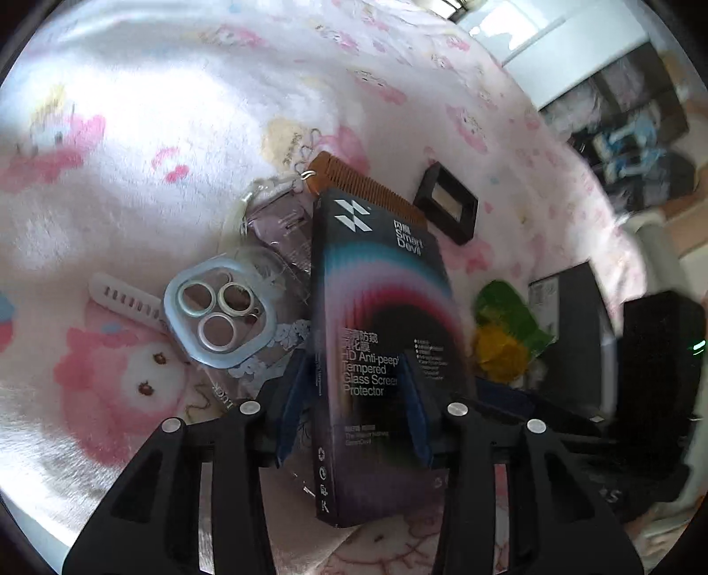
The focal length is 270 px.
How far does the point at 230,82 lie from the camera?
0.136 meters

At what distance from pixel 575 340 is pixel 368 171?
29.2 cm

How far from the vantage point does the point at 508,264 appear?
290 millimetres

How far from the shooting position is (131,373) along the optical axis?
7.7cm

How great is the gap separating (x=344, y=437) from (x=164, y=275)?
0.110 metres

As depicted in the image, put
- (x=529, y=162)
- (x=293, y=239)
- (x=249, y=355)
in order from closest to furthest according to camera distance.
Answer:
(x=249, y=355) → (x=293, y=239) → (x=529, y=162)

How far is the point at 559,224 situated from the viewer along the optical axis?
1.805 ft

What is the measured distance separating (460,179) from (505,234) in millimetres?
94

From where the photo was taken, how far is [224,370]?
0.320 feet

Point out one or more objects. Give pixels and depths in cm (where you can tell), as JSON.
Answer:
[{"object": "pink cartoon blanket", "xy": [133, 111]}, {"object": "white strap", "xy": [124, 298], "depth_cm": 9.2}, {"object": "screen-protector box", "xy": [381, 337], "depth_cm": 12.6}]

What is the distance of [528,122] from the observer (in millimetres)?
579

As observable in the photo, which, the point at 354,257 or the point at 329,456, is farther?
the point at 354,257

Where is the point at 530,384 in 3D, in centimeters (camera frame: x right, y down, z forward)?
(20.9, 11.0, 25.6)

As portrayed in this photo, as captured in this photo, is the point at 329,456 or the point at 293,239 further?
the point at 293,239

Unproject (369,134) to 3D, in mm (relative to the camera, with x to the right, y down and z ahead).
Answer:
(16, -137, 213)

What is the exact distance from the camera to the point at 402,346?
0.130 m

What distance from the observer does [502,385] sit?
147 millimetres

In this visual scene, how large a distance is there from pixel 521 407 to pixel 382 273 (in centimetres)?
12.3
